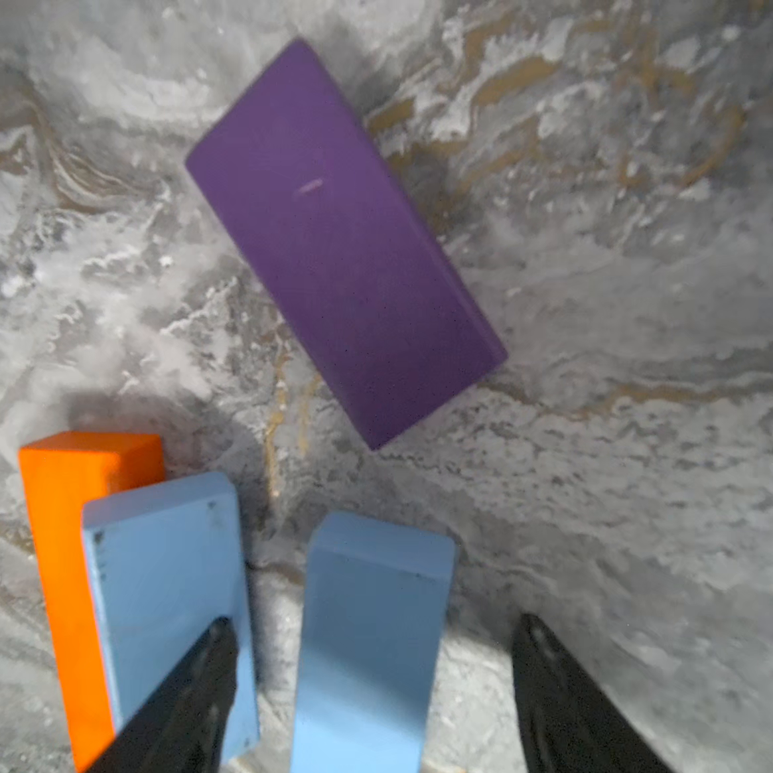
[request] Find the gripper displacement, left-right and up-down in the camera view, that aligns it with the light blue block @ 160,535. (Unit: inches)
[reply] left 1.7 and up 1.0
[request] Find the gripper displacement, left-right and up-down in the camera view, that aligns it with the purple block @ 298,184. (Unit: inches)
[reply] left 0.6 and up 3.3
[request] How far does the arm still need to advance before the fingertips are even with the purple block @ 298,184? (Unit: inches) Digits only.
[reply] 0.7
